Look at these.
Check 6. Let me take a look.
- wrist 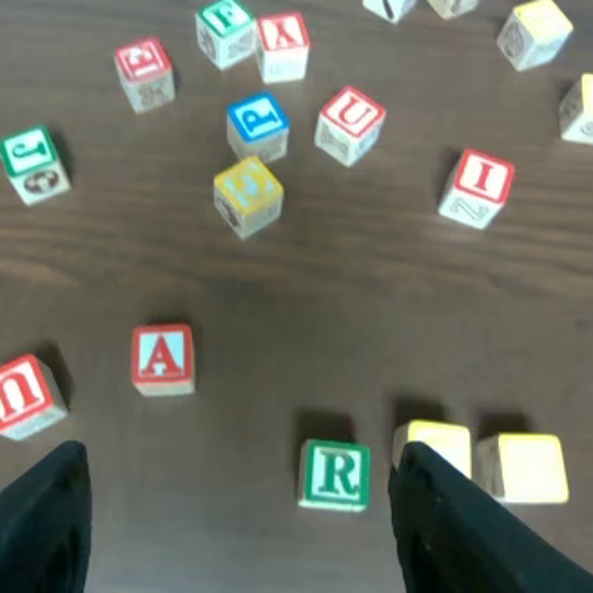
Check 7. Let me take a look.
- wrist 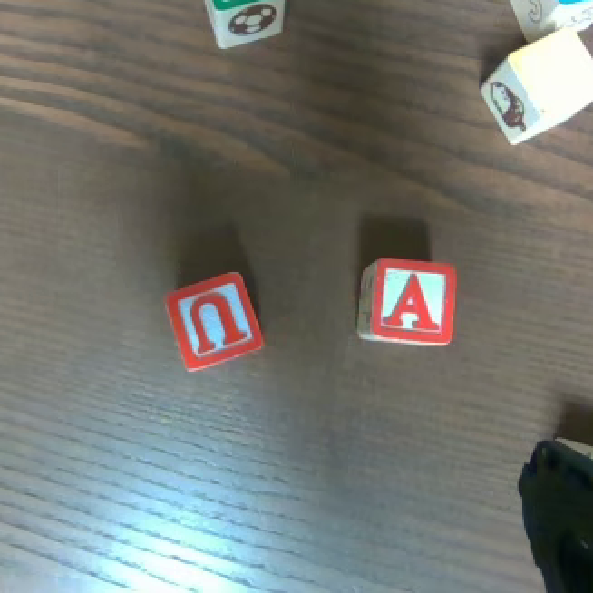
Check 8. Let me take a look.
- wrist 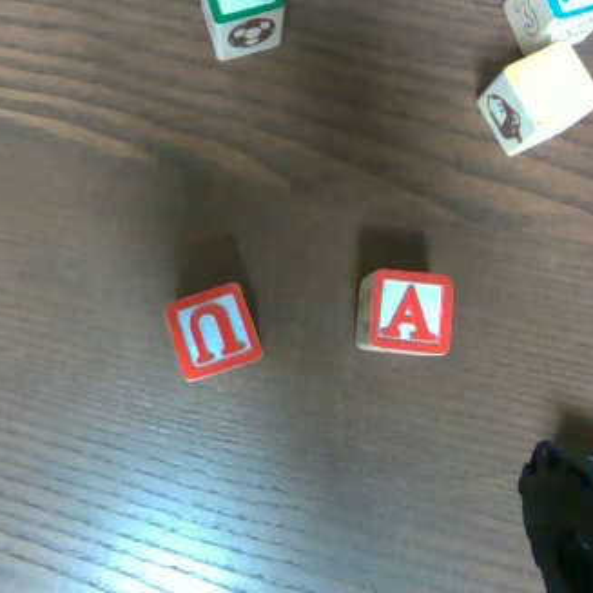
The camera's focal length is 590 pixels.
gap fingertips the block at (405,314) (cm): 14.0
